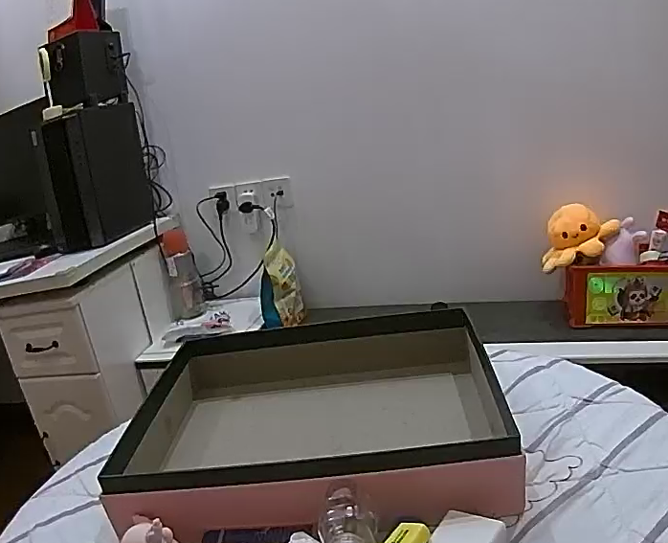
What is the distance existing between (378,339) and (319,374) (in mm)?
68

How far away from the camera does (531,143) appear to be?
1462 mm

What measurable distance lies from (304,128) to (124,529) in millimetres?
1359

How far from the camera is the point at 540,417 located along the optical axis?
0.448 metres

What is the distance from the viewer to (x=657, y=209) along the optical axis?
141.5 cm

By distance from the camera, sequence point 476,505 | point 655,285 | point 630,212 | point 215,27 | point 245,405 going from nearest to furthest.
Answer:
point 476,505 < point 245,405 < point 655,285 < point 630,212 < point 215,27

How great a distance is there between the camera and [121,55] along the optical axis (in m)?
1.560

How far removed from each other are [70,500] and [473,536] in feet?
1.070

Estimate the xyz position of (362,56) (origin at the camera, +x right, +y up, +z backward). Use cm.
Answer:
(6.6, 57.6, -150.6)

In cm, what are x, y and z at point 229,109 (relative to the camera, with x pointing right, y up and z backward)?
(-29.9, 46.8, -163.2)

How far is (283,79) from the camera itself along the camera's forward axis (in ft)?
5.153

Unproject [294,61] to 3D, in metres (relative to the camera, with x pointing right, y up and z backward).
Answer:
(-0.113, 0.579, -1.551)

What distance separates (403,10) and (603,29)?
0.515m

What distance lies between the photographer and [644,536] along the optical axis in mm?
297

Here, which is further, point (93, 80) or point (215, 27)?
point (215, 27)

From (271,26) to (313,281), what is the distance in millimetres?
743

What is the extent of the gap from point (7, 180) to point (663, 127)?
191.6cm

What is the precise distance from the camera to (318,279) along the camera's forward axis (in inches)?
67.23

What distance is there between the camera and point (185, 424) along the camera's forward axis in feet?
1.707

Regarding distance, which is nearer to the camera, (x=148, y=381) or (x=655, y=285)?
(x=655, y=285)

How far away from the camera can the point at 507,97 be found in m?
1.446

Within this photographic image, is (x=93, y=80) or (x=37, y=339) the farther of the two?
(x=93, y=80)

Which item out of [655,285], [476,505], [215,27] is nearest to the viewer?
[476,505]
